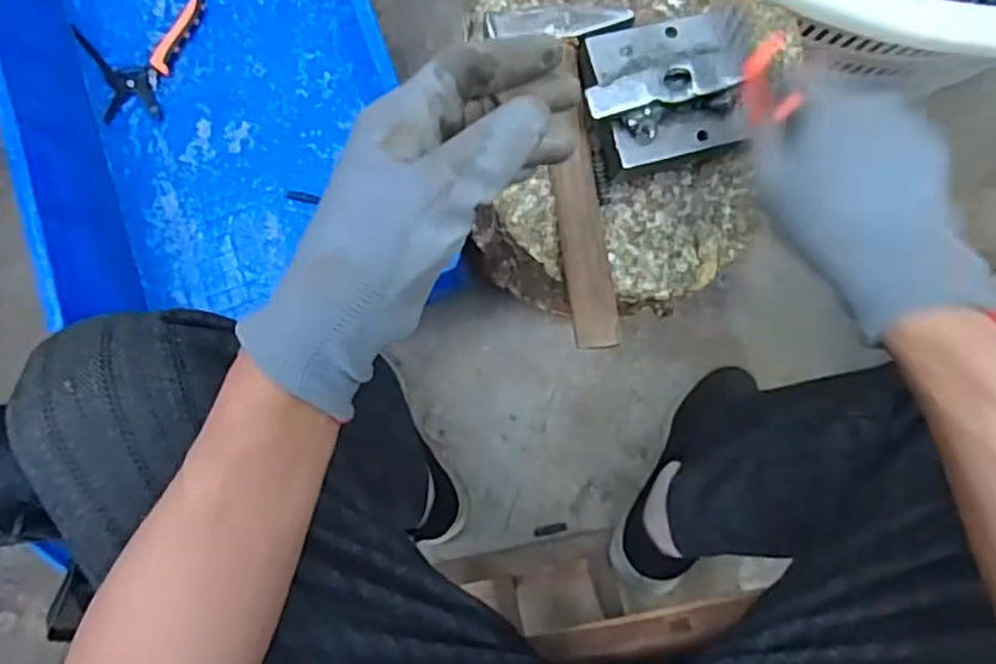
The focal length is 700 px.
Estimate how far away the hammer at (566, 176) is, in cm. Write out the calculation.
Edge pixels: (592, 4), (577, 344)
Actual span parallel to the image plane ~ 20.4 cm
Span in the image = sqrt((592 - 577)**2 + (344 - 4)**2) = 340 px
Depth = focal length * actual span / span in the image = 700 * 20.4 / 340 = 42.0 cm
